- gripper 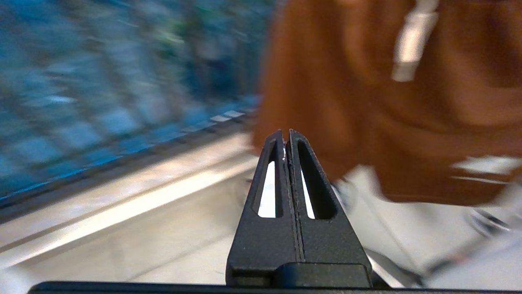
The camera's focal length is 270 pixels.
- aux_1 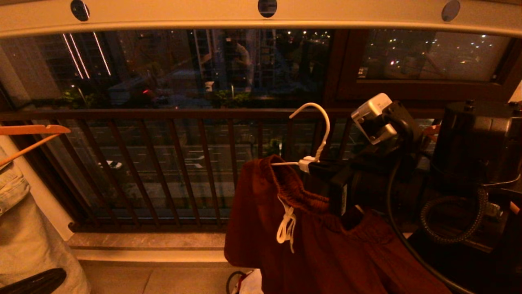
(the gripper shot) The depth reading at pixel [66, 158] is 40 in.
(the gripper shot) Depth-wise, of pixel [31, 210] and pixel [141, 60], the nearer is pixel [141, 60].
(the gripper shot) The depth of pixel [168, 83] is 36 in.
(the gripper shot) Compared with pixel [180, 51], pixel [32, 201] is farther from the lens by 9 in.
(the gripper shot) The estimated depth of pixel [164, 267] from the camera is 49 in.
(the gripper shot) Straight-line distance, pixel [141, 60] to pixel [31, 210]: 32 in.
